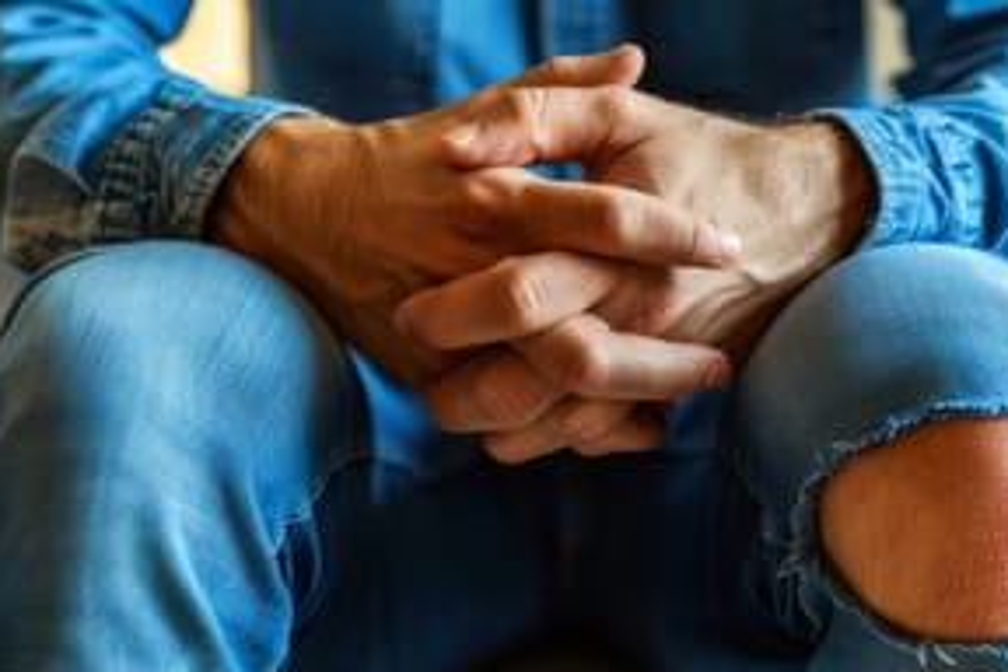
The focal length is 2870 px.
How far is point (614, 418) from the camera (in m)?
1.053
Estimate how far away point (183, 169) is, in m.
1.078
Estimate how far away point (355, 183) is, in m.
1.060
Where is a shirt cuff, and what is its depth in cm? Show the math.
Pixel: (176, 162)
Edges: (92, 236), (271, 99)
Span in the image = √((271 − 92)² + (236 − 99)²) = 225 px
True span ≈ 8.5 cm
Depth = focal length × true span ÷ span in the image = 2870 × 8.5 ÷ 225 = 108.4 cm
